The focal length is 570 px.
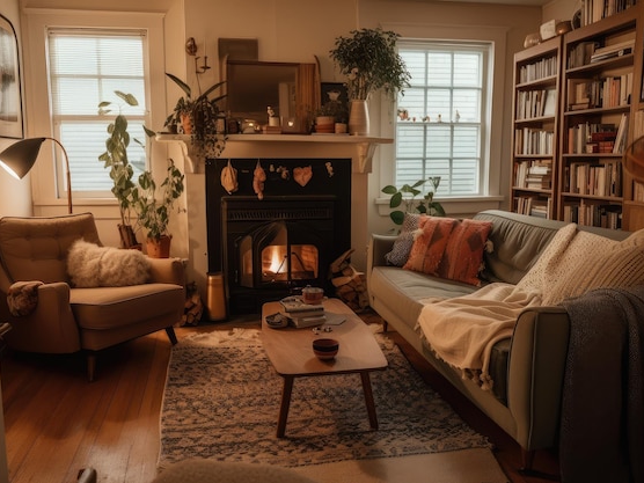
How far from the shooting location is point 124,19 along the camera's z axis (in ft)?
14.9

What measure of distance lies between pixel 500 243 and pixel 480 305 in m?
1.00

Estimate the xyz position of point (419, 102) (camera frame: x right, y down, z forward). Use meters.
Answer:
(0.89, -1.26, 5.20)

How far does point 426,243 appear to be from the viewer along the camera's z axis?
3773 mm

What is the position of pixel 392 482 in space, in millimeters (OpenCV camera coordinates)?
(261, 898, 2142)

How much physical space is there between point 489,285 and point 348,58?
2.03 meters

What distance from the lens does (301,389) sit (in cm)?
299

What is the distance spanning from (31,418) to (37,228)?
4.42 feet

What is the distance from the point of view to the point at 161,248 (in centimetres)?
439

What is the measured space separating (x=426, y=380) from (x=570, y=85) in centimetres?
258

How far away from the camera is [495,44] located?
5150 millimetres

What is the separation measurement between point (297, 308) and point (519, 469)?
1238 mm

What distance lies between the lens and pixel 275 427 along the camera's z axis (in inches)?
102

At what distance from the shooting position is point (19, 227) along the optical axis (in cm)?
352

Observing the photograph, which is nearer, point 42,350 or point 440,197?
point 42,350

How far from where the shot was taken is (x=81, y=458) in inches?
92.5

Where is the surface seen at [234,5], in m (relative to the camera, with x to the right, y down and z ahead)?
(-0.66, -1.80, 4.37)

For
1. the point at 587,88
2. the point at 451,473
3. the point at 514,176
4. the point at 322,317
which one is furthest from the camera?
the point at 514,176

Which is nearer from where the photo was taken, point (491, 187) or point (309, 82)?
point (309, 82)

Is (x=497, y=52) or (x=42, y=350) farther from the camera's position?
(x=497, y=52)

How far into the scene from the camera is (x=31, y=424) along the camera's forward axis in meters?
2.64

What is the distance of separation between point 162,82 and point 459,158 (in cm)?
271

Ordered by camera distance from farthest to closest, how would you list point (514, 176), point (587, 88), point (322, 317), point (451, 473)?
point (514, 176) > point (587, 88) > point (322, 317) > point (451, 473)
